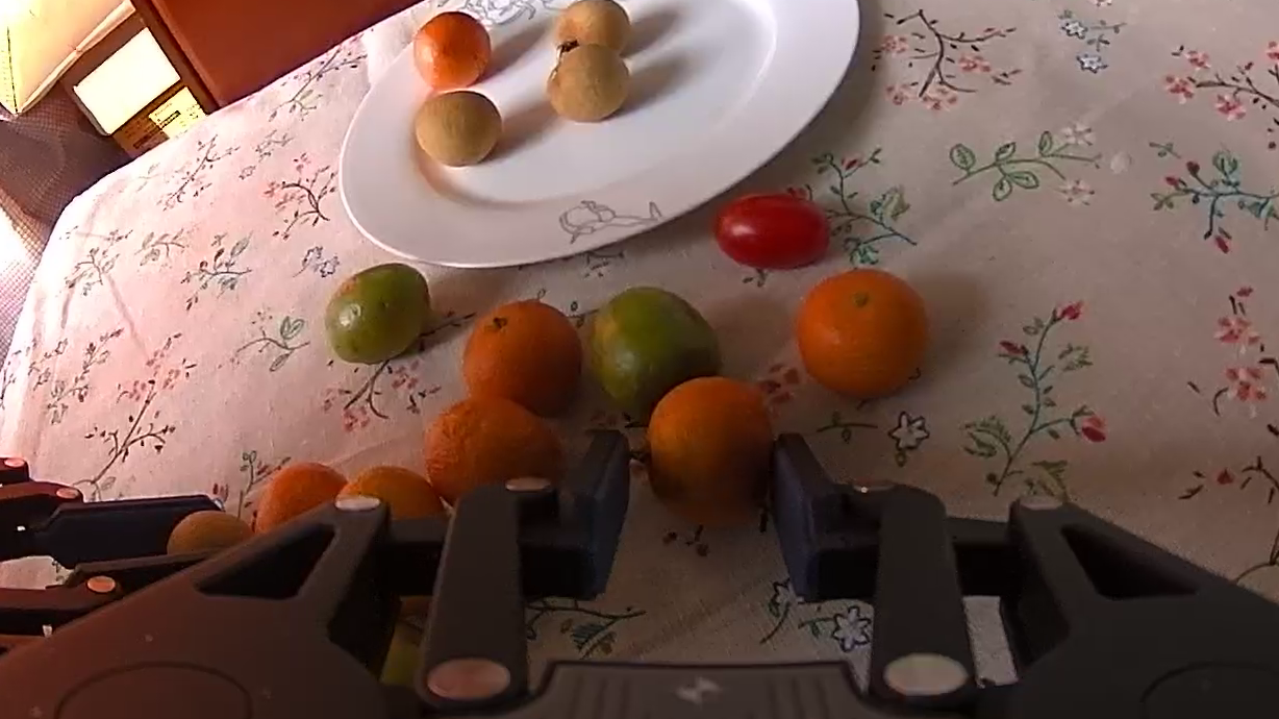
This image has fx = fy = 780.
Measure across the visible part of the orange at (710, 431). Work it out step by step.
True size ≈ 2.9 cm
Edge pixels: (710, 377), (710, 525)
Size in the image = 525 - 377 = 148 px
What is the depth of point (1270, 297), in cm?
15.7
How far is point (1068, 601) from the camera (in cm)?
6.5
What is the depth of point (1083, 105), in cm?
21.2
